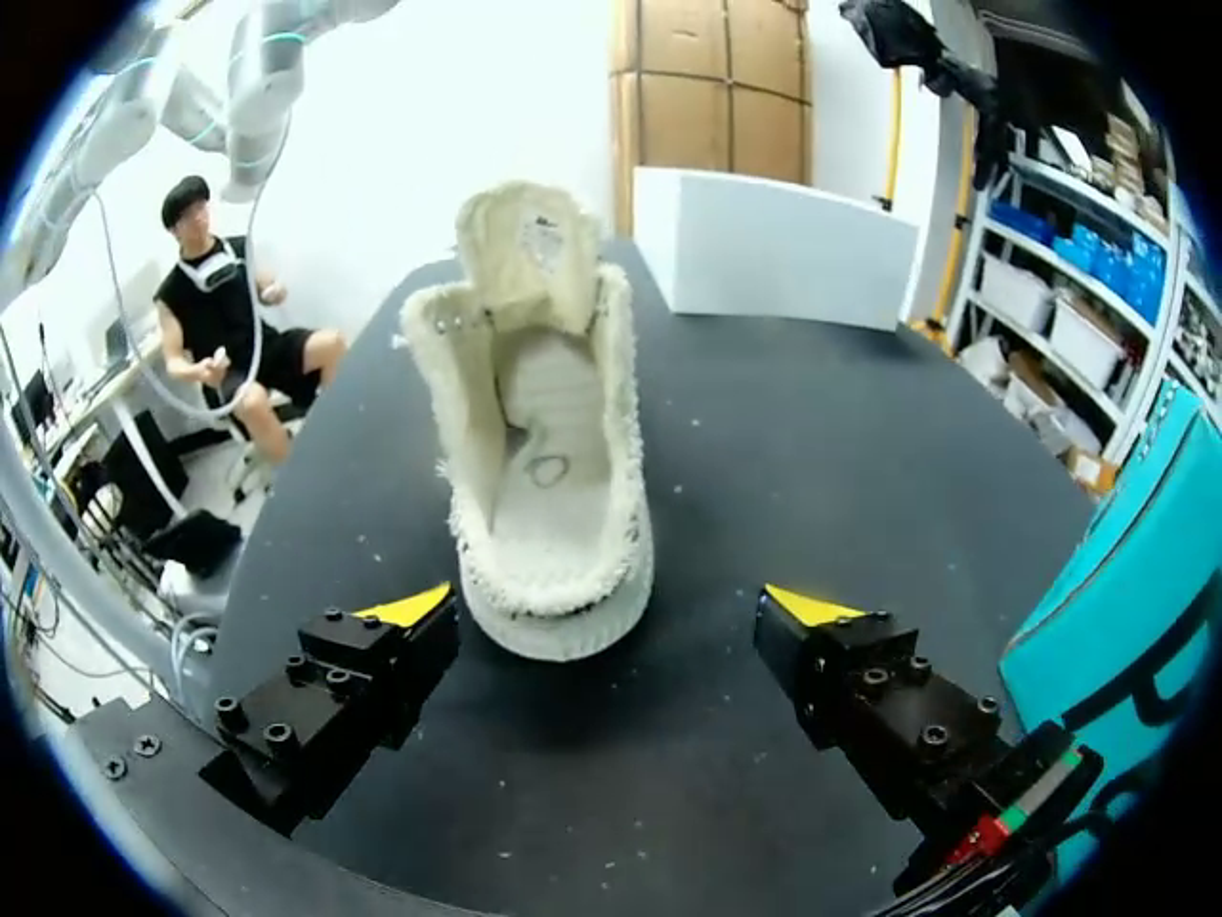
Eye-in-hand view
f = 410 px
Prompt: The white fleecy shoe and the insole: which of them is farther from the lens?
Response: the white fleecy shoe

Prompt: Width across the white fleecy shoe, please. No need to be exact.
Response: ~7 cm

